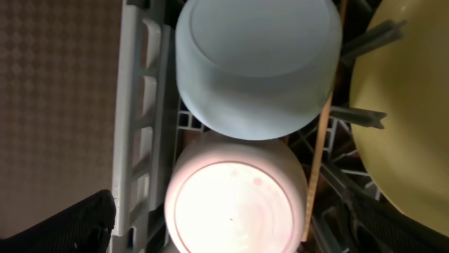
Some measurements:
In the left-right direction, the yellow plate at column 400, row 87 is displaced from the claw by 138 mm to the right.
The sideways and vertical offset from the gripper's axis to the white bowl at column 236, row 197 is 9 mm to the right and 35 mm down.
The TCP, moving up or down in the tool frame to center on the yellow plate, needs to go 25 mm up.
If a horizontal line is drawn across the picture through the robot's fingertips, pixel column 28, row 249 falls below it.
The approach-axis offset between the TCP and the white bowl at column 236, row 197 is 46 mm.
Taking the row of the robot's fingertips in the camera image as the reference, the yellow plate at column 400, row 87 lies above it.
